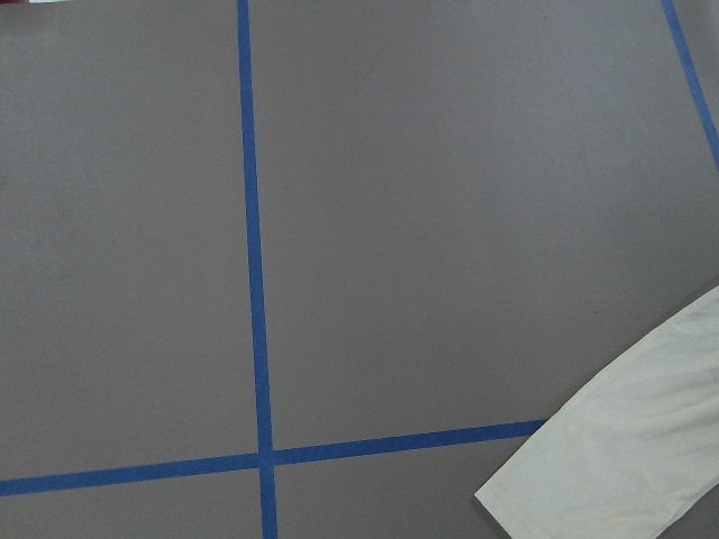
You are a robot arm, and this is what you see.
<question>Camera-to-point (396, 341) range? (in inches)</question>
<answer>15.4 inches from the camera.</answer>
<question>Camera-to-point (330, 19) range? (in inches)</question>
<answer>18.4 inches from the camera.</answer>
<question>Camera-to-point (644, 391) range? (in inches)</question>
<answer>15.2 inches from the camera.</answer>
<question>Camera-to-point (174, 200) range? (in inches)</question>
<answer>16.2 inches from the camera.</answer>
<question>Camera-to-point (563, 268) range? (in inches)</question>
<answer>16.3 inches from the camera.</answer>
